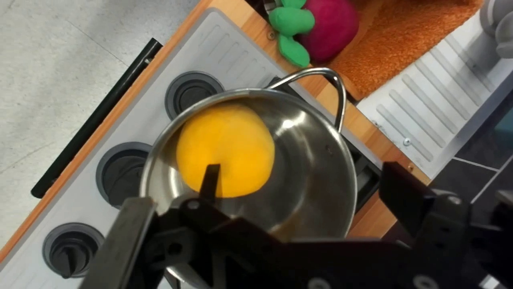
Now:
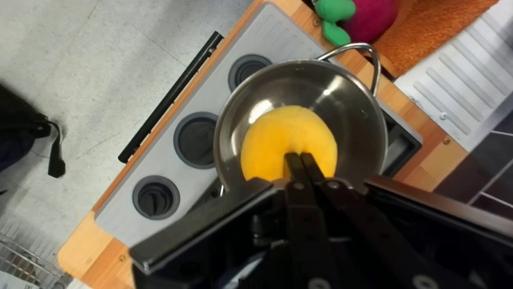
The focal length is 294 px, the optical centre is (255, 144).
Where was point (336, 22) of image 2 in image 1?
[294, 36]
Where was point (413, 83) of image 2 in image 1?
[376, 107]
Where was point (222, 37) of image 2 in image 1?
[160, 46]
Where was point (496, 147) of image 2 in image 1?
[458, 174]
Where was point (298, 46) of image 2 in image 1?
[250, 64]
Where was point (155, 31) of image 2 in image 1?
[94, 27]
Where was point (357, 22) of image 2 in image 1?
[316, 36]
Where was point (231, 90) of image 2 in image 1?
[169, 118]
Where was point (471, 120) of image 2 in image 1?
[434, 146]
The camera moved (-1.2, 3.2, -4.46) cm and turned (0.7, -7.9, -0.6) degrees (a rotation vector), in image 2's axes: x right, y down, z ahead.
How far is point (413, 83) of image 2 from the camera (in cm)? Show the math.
In image 1: (376, 107)
Lens distortion: small
Corrected for the turn = (376, 107) rotated by (-0.7, 7.9, 0.6) degrees = (427, 110)
Disparity in y = 110 - 83 = 27 px
Pixels from centre = 110 - 144 = -34 px
Depth = (focal length * move down - pixels from centre * move ahead) / disparity = (294 * 3.2 - (-34) * (-4.46)) / 27 = (940.8 - 151.64) / 27 = 789.16 / 27 = 29.2 cm
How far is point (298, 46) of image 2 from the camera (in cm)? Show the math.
In image 1: (250, 64)
Lens distortion: small
Corrected for the turn = (250, 64) rotated by (-0.7, 7.9, 0.6) degrees = (291, 67)
Disparity in y = 67 - 46 = 21 px
Pixels from centre = 67 - 144 = -77 px
Depth = (focal length * move down - pixels from centre * move ahead) / disparity = (294 * 3.2 - (-77) * (-4.46)) / 21 = (940.8 - 343.42) / 21 = 597.38 / 21 = 28.4 cm
